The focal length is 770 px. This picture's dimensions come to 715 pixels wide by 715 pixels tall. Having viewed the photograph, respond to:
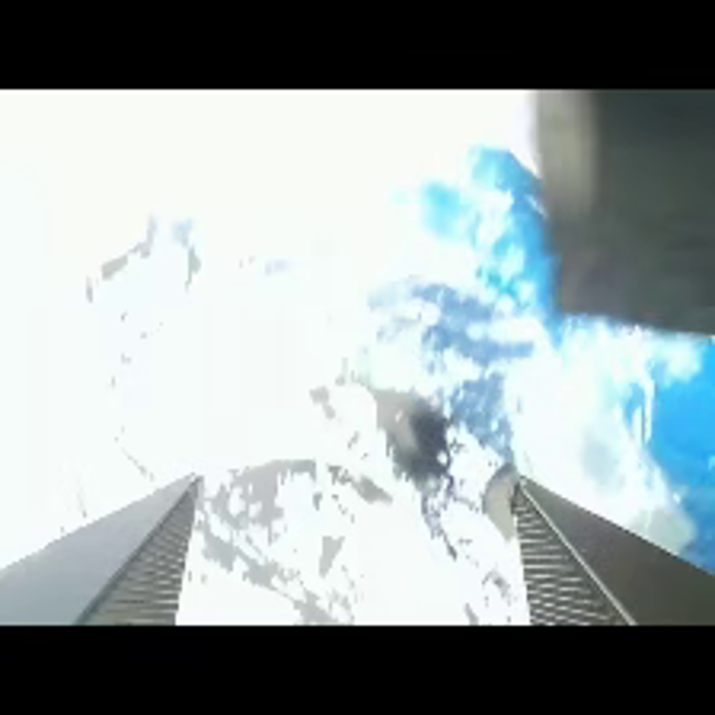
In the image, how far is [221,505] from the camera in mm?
420

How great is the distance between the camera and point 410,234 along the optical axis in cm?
53.1

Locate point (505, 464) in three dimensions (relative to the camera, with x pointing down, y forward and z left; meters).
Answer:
(0.063, 0.510, -0.115)

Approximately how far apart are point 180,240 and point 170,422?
112 mm

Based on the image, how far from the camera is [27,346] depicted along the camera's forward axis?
40.4 cm

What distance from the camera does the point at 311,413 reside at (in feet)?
1.509

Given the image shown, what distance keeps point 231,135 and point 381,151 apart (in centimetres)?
10.9

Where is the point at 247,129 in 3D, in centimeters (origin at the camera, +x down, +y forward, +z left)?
(-15.6, 49.8, 5.6)

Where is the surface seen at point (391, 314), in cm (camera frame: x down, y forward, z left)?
(-3.7, 50.6, -3.8)

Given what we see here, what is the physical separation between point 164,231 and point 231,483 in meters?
0.155

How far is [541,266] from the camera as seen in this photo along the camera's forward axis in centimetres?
57.2

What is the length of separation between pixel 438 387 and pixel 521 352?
79 mm

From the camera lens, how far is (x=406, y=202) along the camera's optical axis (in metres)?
0.537

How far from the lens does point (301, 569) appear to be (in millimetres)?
428

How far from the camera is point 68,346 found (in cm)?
41.3

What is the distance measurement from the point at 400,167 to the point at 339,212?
6.5 centimetres

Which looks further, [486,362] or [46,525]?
[486,362]

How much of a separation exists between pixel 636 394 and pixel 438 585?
233mm

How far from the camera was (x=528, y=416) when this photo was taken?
0.530 m
